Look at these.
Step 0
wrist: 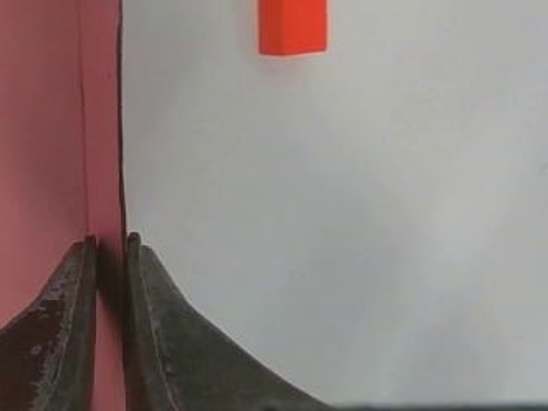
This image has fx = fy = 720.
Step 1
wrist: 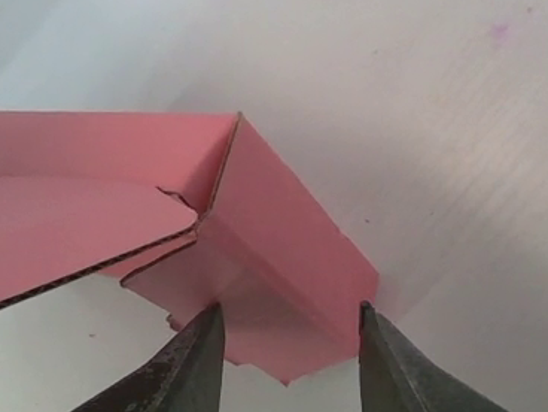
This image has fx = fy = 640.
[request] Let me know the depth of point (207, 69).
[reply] 11.2 in.
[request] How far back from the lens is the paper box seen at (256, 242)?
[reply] 5.3 in.
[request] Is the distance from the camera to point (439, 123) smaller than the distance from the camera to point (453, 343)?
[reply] No.
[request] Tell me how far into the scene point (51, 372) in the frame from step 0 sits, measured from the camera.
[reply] 3.1 in.
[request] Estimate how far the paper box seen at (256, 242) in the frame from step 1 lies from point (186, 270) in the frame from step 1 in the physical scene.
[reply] 0.7 in.
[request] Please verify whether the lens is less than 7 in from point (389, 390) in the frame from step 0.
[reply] No.
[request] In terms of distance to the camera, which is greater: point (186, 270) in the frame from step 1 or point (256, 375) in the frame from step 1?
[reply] Point (256, 375) in the frame from step 1.
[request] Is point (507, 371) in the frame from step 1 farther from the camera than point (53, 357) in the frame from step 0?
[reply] Yes.
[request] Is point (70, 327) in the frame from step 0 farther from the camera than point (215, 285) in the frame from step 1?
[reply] No.
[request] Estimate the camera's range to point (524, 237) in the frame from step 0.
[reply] 17.8 in.
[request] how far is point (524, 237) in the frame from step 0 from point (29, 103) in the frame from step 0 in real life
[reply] 14.1 in.
